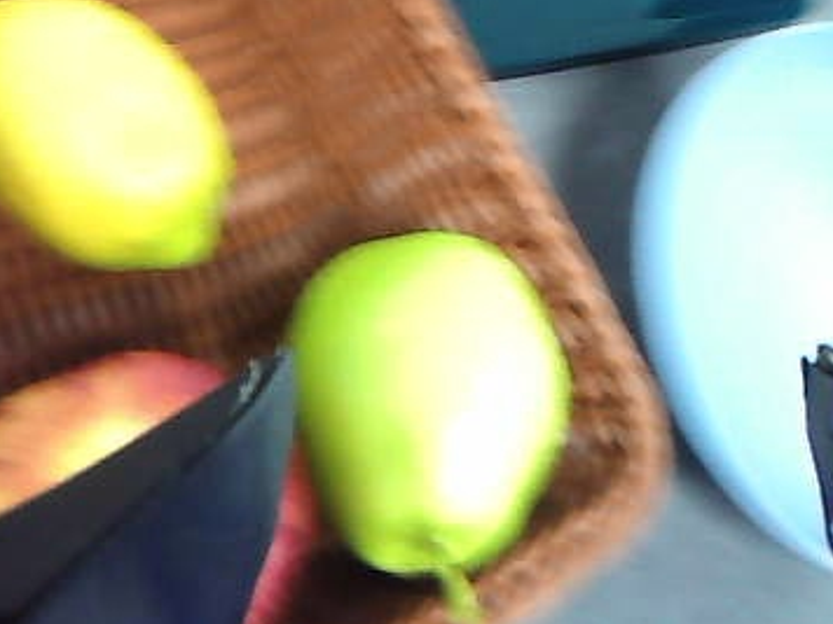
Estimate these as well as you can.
### Someone behind the camera is looking at the larger green stemmed fruit @ (434, 384). Which way should they turn their head to see the red apple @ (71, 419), left or right?
left

### To move the lemon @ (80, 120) closer to the middle of the picture, which way would it have to go, left or right?
right

### If the wrist camera were rolled a full turn about its viewing axis before the shot, which side of the larger green stemmed fruit @ (434, 384) would the red apple appear on, left or right?
left

### Of the two upright gridlines in a rule-of-thirds overlay, which one, right or left, is more distant from the lemon?
right

### Ranking the objects by how close they appear to the image's bottom edge, closest first, does the lemon rank above the larger green stemmed fruit @ (434, 384)?
no

